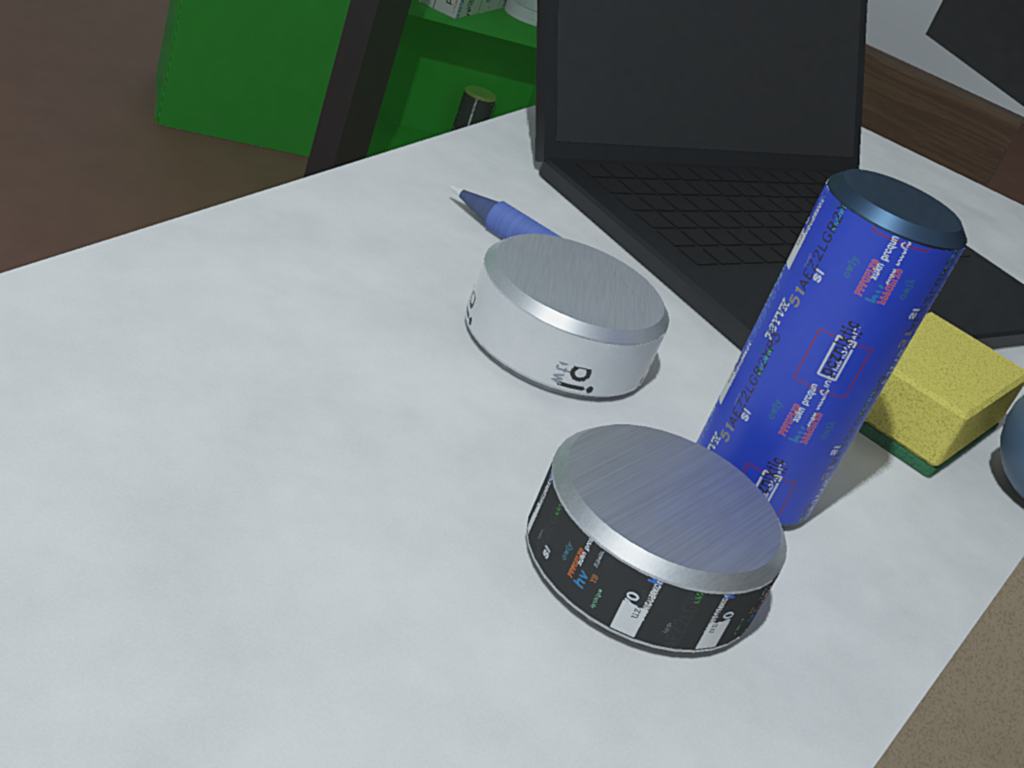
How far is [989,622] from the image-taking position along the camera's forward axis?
352mm

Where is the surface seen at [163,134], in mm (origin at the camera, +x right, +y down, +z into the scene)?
(-593, -425, 2122)

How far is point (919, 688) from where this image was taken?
435mm

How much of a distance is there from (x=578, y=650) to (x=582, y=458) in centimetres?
6.5

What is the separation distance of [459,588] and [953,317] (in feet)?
1.41

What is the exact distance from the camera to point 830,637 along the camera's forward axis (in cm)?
44.2

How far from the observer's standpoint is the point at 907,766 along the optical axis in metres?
0.38

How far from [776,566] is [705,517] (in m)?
0.03

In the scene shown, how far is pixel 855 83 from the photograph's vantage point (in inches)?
34.87

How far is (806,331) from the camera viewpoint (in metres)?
0.45

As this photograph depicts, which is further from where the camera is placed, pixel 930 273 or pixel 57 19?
pixel 57 19

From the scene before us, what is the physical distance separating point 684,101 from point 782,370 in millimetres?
367

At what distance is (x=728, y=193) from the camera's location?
2.503ft

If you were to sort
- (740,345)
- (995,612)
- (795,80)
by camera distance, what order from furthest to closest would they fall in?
(795,80), (740,345), (995,612)

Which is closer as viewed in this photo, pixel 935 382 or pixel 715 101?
pixel 935 382

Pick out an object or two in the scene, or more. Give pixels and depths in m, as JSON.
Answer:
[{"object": "sponge", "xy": [941, 397], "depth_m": 0.555}]

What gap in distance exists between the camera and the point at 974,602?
493 mm

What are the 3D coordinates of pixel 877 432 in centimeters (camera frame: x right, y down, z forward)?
(16.9, 2.2, 57.6)
